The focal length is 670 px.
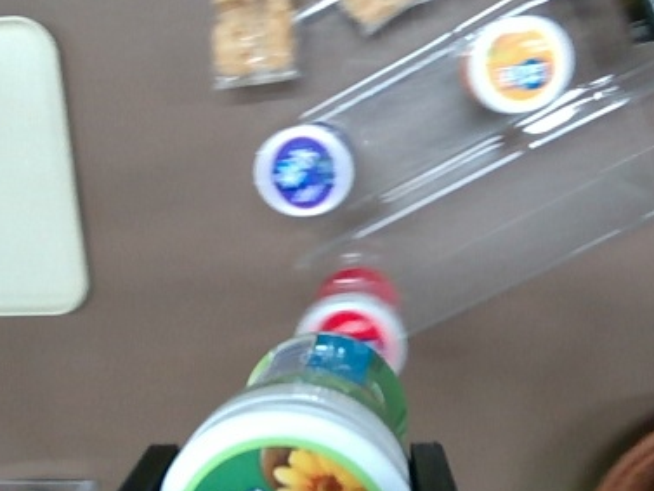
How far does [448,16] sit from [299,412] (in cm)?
47.4

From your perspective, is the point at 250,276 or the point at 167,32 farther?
the point at 250,276

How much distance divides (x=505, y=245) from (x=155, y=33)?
0.35m

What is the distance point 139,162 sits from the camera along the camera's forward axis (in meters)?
0.59

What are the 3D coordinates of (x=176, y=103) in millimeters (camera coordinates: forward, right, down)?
(580, -130, -123)

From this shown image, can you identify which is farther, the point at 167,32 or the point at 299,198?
the point at 167,32

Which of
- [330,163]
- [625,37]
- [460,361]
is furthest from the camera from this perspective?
[460,361]

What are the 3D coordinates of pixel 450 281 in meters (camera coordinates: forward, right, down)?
(0.589, 0.109, 0.032)

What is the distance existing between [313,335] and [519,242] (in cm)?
40.9

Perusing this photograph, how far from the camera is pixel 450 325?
597 mm

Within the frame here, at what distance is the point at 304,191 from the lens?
1.347 feet

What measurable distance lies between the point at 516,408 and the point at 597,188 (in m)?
0.21

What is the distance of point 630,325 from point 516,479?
179 mm

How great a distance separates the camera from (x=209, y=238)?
60.3 cm

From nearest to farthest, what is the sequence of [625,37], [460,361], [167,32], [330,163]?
[330,163] → [625,37] → [167,32] → [460,361]

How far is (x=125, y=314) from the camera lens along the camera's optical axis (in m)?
0.63

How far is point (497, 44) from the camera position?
381mm

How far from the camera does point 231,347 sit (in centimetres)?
62.3

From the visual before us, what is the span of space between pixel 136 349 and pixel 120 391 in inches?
1.84

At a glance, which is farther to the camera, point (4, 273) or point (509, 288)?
point (4, 273)

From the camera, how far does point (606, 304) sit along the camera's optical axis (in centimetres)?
57.9

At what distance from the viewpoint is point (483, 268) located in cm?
58.3

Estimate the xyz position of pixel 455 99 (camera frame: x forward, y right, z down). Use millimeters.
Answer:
(553, 107, -121)
